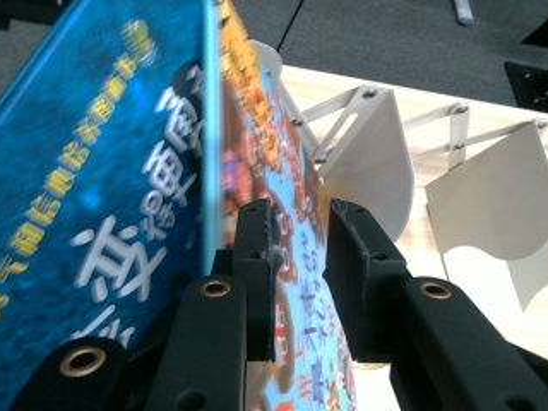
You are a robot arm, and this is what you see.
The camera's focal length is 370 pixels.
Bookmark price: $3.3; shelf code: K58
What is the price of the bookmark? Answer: The bookmark costs $3.3.
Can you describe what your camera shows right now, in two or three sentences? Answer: My two black gripper fingers reach into view, near printed covers with colourful pictures and Asian-style characters. To the right are white curved panels on a pale wood-look surface. Dark grey flooring is visible at the top.
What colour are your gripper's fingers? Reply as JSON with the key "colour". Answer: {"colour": "black"}
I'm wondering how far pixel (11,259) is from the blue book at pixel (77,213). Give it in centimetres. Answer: approx. 2.3 cm
